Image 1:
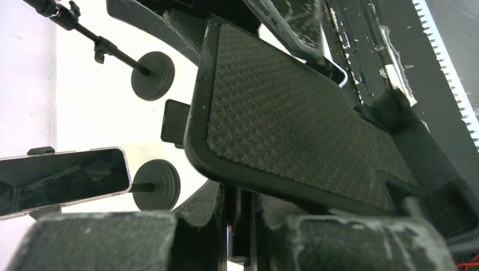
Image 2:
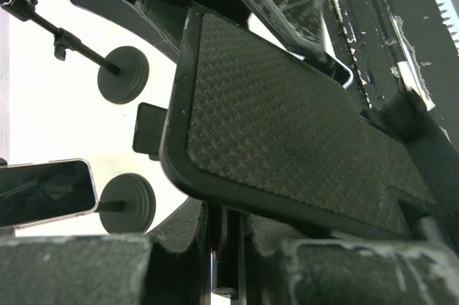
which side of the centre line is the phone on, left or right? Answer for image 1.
Left.
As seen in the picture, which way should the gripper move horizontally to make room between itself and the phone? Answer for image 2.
Right.
